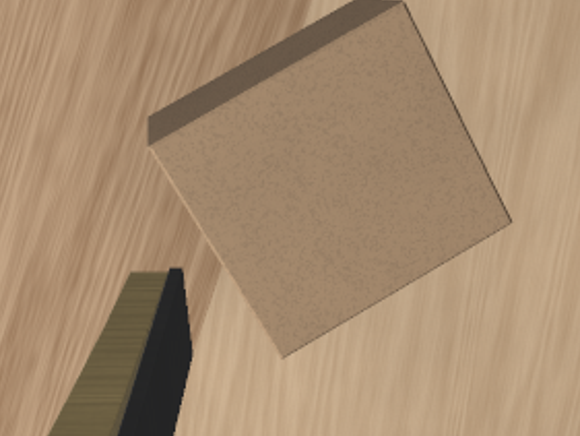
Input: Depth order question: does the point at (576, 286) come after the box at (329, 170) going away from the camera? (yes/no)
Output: yes
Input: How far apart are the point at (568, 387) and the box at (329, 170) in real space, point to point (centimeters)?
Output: 14.2 centimeters
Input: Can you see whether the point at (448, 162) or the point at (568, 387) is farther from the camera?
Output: the point at (568, 387)
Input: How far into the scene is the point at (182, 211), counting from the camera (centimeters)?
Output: 28.8 centimeters
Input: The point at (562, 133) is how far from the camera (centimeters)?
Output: 30.1 centimeters
